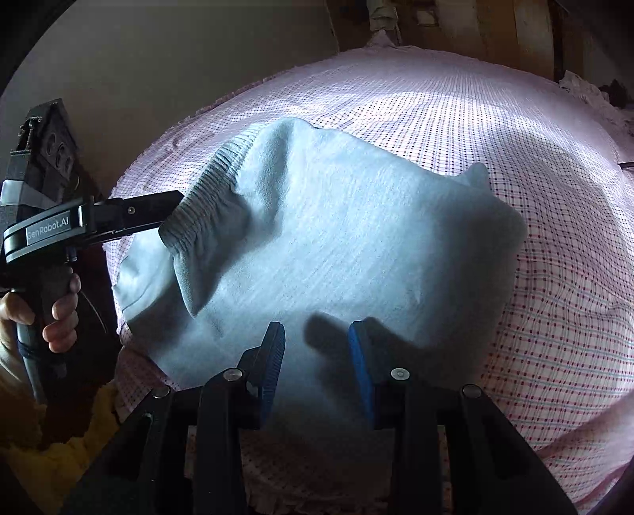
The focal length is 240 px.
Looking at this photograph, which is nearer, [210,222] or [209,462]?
[209,462]

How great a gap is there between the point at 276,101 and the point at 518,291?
44.0 centimetres

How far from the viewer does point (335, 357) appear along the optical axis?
0.127 m

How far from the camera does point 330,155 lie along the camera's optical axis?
0.484ft

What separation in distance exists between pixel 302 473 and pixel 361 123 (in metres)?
0.331

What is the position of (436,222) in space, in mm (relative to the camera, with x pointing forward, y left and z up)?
(113, -61, 23)

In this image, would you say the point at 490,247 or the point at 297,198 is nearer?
the point at 490,247

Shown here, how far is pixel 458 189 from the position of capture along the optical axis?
0.363ft

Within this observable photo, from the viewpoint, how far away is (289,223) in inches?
6.39

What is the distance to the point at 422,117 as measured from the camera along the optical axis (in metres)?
0.237

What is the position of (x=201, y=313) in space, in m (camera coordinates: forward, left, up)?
(0.176, 0.091, -0.036)

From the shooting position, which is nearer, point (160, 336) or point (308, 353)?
point (308, 353)

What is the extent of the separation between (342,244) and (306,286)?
0.110ft

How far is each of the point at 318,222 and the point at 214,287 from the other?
93 mm

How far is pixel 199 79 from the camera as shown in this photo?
3.776ft

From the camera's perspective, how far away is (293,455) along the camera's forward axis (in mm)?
110

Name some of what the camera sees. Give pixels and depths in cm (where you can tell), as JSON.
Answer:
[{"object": "yellow sleeve", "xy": [73, 442]}, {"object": "ribbed waistband", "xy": [206, 197], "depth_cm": 16.1}, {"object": "checked bedsheet", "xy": [515, 119]}]

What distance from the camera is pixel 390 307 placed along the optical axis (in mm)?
119
